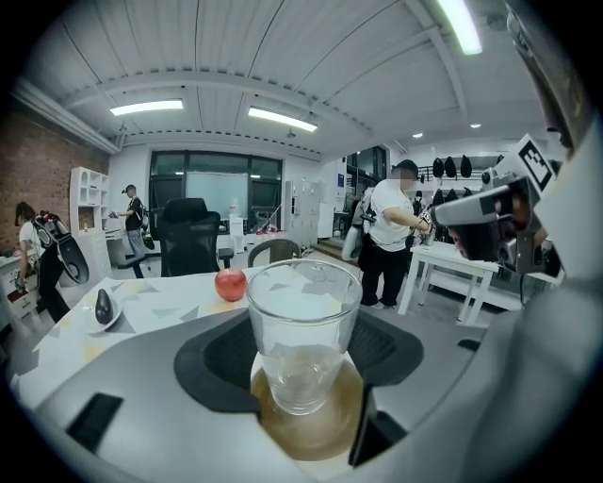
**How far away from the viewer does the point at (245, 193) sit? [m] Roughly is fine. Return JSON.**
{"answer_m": 3.7}

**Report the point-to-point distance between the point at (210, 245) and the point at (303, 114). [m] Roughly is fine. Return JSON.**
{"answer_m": 2.9}

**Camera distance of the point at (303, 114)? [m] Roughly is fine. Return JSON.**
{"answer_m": 2.3}

